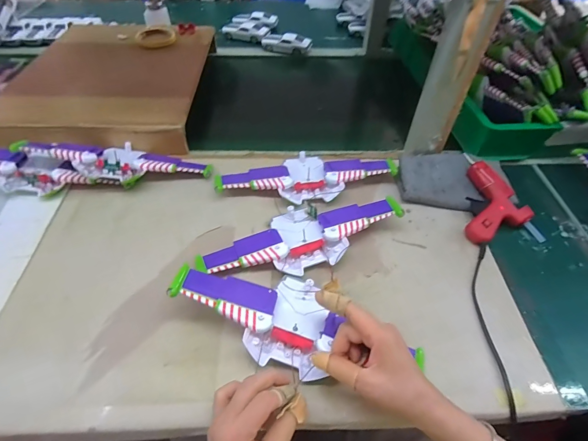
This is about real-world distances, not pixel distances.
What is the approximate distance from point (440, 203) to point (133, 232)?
47.0 centimetres

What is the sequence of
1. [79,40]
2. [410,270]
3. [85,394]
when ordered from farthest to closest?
[79,40], [410,270], [85,394]

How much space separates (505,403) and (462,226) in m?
0.244

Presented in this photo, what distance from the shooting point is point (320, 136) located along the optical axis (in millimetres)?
1028

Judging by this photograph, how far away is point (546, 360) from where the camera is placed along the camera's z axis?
39.2cm

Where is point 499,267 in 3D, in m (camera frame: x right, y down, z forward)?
(0.288, 0.066, 0.469)

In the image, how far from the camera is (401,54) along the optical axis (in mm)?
896

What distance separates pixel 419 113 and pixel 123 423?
0.587 m

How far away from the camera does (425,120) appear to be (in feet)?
1.837

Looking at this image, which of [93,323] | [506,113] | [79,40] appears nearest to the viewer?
[93,323]

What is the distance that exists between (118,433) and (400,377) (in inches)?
11.24

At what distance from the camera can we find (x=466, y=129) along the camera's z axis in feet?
2.008

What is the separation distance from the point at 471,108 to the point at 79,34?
888mm

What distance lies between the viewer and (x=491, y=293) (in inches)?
17.51

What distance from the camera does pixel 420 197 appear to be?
53.1cm

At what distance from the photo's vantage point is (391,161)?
0.569 metres

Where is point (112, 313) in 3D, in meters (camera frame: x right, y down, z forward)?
(-0.222, 0.114, 0.411)

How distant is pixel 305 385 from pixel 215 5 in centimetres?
124.8

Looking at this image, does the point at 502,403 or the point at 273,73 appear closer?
the point at 502,403

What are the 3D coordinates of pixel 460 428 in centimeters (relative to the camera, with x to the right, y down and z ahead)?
(14.8, 18.6, 30.0)

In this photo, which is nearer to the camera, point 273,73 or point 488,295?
point 488,295

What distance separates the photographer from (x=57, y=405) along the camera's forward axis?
0.349 meters

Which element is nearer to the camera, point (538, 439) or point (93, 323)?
point (93, 323)
